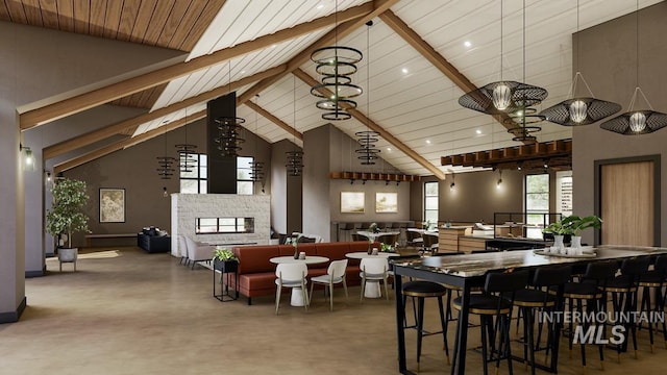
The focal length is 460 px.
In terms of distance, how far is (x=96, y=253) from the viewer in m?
13.6

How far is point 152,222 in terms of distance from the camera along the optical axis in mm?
16750

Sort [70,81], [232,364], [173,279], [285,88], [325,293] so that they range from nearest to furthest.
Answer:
[232,364] < [70,81] < [325,293] < [173,279] < [285,88]

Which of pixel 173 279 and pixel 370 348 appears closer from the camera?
pixel 370 348

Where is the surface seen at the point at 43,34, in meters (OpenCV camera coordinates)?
(-3.40, -1.79, 5.36)

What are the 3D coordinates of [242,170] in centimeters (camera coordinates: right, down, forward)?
(-378, -71, 1900)

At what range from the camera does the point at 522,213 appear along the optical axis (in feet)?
38.4

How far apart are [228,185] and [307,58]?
473cm

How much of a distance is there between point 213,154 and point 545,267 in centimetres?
1062

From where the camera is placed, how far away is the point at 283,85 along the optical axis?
13578 mm

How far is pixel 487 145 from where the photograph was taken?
40.5 ft

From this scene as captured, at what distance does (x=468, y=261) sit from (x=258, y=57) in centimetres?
683

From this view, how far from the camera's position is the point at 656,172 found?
21.5 feet

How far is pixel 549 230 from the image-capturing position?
16.5ft

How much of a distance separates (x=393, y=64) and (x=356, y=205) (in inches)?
251

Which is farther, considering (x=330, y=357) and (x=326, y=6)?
(x=326, y=6)

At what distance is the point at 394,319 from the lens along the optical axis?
5875mm

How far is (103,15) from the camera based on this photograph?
15.6 feet

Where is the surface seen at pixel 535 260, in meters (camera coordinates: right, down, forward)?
(1.87, 0.68, 4.24)

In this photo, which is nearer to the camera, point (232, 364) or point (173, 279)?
point (232, 364)

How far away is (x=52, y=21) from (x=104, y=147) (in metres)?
8.89

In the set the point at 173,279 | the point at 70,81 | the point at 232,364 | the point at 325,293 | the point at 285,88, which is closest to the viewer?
the point at 232,364

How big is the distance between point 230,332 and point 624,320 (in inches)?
167
